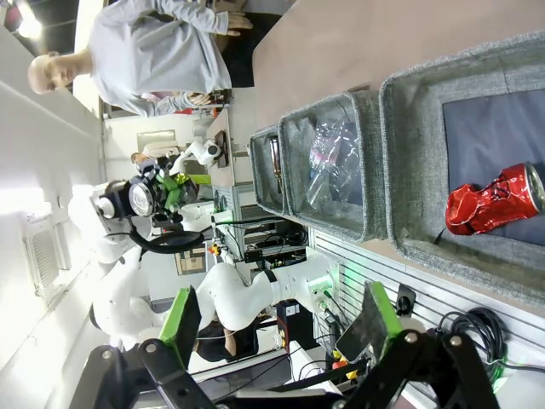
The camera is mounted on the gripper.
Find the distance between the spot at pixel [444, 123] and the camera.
Looks like 13.4 in.

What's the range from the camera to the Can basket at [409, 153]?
Around 14.7 in.

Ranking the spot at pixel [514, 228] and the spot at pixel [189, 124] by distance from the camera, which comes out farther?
The farther one is the spot at pixel [189, 124].

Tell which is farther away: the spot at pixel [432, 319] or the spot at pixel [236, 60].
That would be the spot at pixel [236, 60].

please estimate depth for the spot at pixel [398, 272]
I'd estimate 26.9 in.

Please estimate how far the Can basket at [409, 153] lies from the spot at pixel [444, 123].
I get 2.5 in.

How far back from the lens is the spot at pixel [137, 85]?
I'd estimate 37.5 in.

